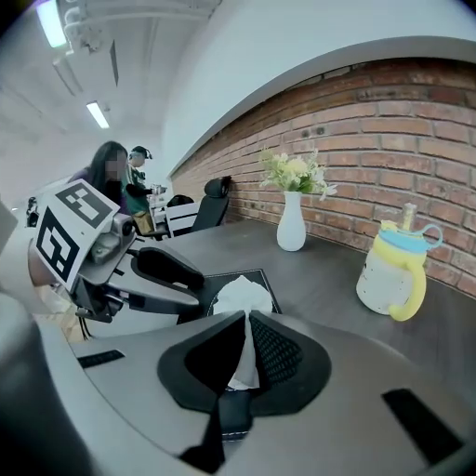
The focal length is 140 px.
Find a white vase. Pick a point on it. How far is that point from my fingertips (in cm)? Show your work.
Where the fingertips would meet: pixel (243, 306), depth ≈ 10.7 cm
White vase: pixel (292, 227), depth ≈ 46.2 cm
Ahead = object depth − fingertip depth = 46.2 − 10.7 = 35.5 cm
Right of the fingertips ≈ 14.2 cm
Down from the fingertips ≈ -9.9 cm
Distance = √(ahead² + right² + down²) = √(35.5² + 14.2² + (-9.9)²) = 39.5 cm
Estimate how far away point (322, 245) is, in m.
0.514
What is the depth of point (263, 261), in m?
0.442
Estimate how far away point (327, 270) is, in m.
0.374
